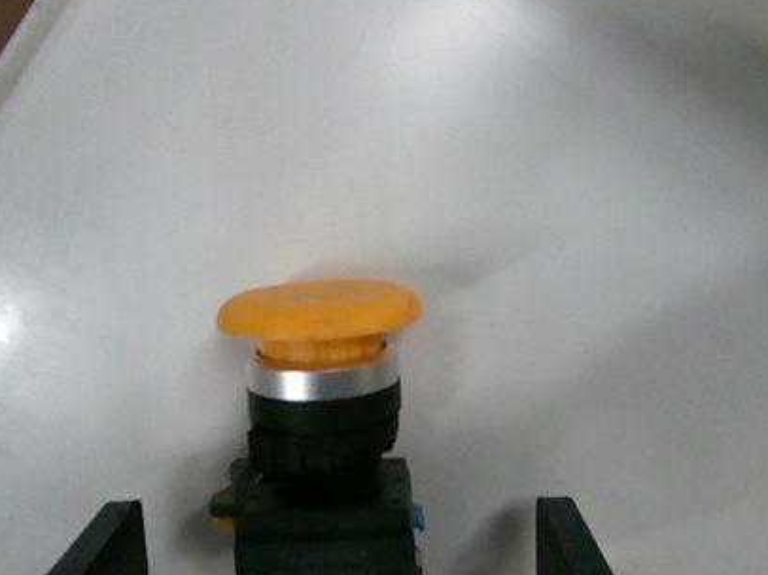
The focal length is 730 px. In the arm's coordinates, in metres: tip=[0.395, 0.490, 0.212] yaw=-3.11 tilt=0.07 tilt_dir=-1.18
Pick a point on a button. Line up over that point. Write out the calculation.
Button: at (320, 435)
Where the gripper would land: (340, 517)
Gap right in the picture ≈ 0.000 m
Gap up in the picture ≈ 0.029 m
Picture right, in the arm's axes = (cos(yaw), sin(yaw)) = (cos(-3.11), sin(-3.11)) = (-1.000, -0.032)
Picture up, in the arm's axes = (-sin(yaw), cos(yaw)) = (0.032, -1.000)
Move = gap right × picture right + gap up × picture up = 0.000 × (-1.000, -0.032) + 0.029 × (0.032, -1.000) = (0.001, -0.029) m
Target = tip + move = (0.395, 0.490) + (0.001, -0.029) = (0.396, 0.461) m
Distance to move = √(0.001² + (-0.029)²) = 0.029 m
Already lined up (within 0.02 m)? 0.029 ≥ 0.02, so no
